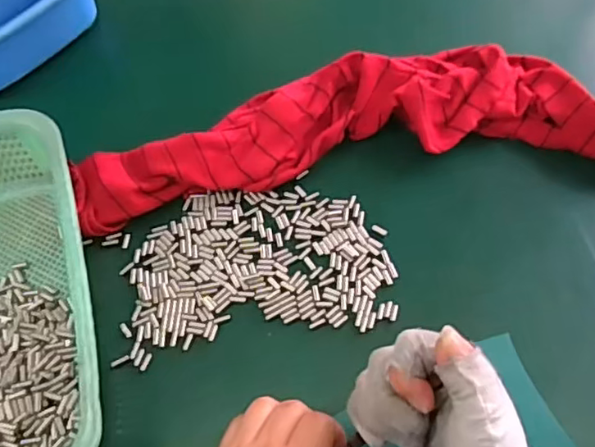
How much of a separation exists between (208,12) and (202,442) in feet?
1.932

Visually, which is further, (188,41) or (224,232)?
(188,41)

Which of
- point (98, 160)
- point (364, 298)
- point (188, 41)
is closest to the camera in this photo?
point (364, 298)

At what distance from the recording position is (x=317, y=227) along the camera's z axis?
1.638 feet

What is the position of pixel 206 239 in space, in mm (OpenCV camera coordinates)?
(-76, 13, 503)

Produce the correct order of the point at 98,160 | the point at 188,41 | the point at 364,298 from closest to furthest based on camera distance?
the point at 364,298
the point at 98,160
the point at 188,41

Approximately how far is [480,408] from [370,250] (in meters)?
0.202

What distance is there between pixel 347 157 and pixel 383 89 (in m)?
0.068

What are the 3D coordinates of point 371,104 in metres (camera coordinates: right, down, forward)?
(0.068, -0.107, 0.524)

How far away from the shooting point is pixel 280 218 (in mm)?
507

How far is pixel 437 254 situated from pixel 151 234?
0.795ft

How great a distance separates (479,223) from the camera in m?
0.488

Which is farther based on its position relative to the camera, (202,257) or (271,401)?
(202,257)

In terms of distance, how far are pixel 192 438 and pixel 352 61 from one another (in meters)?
0.335

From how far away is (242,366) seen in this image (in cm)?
45.0

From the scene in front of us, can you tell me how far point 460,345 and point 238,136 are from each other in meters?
0.288

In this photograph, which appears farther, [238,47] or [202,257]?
[238,47]

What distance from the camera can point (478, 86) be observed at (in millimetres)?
512

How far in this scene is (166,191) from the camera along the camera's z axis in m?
0.514

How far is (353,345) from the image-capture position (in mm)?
450

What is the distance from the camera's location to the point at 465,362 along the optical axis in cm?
30.4

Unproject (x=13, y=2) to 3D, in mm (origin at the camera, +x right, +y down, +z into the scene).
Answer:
(-271, -213, 574)

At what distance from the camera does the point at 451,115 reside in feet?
1.693
